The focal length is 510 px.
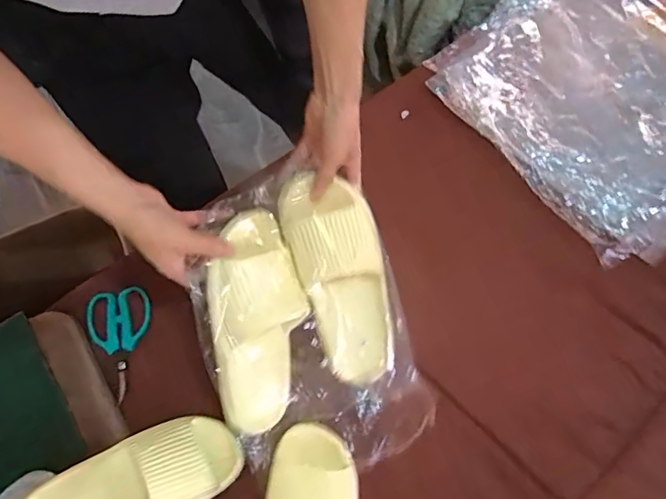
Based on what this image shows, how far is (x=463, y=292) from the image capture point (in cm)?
77.5

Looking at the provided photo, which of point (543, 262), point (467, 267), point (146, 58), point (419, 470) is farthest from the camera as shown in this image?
point (467, 267)

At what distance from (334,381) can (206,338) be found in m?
0.170

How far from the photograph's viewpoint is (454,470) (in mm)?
603

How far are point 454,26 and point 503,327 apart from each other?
0.515 meters

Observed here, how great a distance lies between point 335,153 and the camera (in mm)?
566

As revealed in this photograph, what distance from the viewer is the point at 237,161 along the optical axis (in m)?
1.417

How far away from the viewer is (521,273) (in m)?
0.718

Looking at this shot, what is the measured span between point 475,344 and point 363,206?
1.001 feet

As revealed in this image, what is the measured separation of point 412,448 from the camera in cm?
61.9

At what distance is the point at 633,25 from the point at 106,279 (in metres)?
0.837

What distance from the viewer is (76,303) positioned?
2.298ft

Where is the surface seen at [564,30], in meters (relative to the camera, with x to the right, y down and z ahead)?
(0.366, -0.347, 0.803)

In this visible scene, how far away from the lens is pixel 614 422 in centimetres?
61.5

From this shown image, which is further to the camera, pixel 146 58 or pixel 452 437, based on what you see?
pixel 452 437

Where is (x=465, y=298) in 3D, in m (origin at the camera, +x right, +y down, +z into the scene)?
(0.202, 0.075, 0.774)

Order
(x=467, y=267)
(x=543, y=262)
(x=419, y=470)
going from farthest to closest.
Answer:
(x=467, y=267) > (x=543, y=262) > (x=419, y=470)

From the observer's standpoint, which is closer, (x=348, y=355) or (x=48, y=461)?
(x=348, y=355)

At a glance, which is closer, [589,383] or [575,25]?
[589,383]

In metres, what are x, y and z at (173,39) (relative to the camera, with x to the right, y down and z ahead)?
(-0.166, -0.219, 0.528)

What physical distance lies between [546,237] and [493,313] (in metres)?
0.134

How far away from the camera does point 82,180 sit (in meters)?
0.438

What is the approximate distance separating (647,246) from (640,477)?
0.289 m
